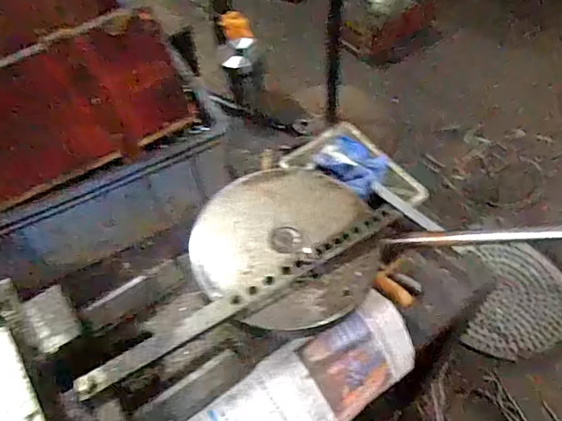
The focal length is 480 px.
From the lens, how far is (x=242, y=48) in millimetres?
736

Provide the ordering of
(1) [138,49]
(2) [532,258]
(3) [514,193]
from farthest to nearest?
(3) [514,193]
(2) [532,258]
(1) [138,49]

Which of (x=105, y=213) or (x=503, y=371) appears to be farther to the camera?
(x=503, y=371)

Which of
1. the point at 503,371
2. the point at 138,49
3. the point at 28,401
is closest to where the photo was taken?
the point at 28,401

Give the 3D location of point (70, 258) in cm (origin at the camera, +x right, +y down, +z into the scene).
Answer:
(-26.9, 6.1, 61.8)

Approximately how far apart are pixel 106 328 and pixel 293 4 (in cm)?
209.0

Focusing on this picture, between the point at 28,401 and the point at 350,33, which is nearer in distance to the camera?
the point at 28,401

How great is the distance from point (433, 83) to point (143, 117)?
1582 mm

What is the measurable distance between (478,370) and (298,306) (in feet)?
3.215

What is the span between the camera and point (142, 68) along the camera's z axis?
1.734 feet

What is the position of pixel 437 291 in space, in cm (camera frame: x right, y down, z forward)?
(42.9, 22.1, 132.5)

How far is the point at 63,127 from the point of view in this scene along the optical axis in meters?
0.524

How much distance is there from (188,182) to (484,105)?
170.9cm

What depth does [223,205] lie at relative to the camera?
52.6 cm

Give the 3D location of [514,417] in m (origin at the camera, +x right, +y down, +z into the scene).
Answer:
(0.568, 0.504, 1.178)

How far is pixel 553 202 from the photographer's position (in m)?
1.864

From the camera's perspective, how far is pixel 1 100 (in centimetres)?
48.0

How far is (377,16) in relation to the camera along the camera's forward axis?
1.944 metres

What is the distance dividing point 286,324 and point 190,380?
0.329ft

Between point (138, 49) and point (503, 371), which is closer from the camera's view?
point (138, 49)

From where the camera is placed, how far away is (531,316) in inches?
50.72

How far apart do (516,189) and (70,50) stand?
186.0 centimetres

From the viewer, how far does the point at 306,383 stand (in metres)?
0.519
